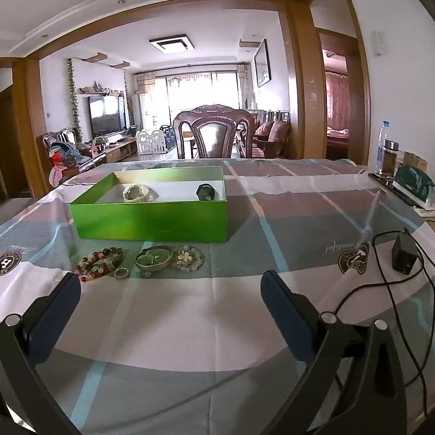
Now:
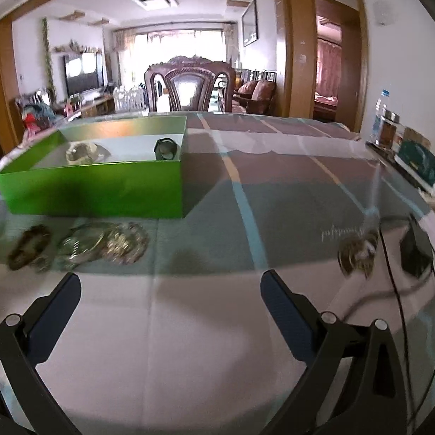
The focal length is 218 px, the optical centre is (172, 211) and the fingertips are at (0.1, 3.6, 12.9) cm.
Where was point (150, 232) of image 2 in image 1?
[204, 251]
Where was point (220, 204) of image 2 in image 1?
[251, 232]
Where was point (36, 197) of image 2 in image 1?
[103, 225]
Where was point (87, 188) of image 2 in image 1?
[147, 220]
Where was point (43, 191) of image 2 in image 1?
[109, 221]
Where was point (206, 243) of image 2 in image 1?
[244, 257]
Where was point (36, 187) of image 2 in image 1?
[103, 217]
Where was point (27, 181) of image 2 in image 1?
[95, 213]
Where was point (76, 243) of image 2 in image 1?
[151, 258]
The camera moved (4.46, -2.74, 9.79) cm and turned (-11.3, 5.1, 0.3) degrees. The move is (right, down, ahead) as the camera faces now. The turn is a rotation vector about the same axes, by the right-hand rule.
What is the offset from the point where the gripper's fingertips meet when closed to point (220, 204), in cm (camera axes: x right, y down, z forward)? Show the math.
In image 1: (251, 232)
Lens distortion: too large to triangulate
Estimated depth ≈ 27.3 cm
Right of the camera = (x - centre x) * depth / focal length = (220 - 172) * 27.3 / 218 = 6.0 cm
Down from the camera = (y - centre y) * depth / focal length = (204 - 211) * 27.3 / 218 = -0.9 cm
Offset = (right, down, depth) - fingertips = (6.0, -0.9, 27.3) - (0.1, 3.6, 12.9) = (5.9, -4.5, 14.4) cm
Would closing now pinch that exact spot? no
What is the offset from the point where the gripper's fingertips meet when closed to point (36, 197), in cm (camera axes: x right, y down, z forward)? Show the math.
In image 1: (103, 225)
Lens distortion: too large to triangulate
Estimated depth ≈ 25.1 cm
Right of the camera ≈ -18.3 cm
Down from the camera ≈ -1.9 cm
Offset = (right, down, depth) - fingertips = (-18.3, -1.9, 25.1) - (0.1, 3.6, 12.9) = (-18.4, -5.5, 12.2) cm
Would closing now pinch that exact spot? no
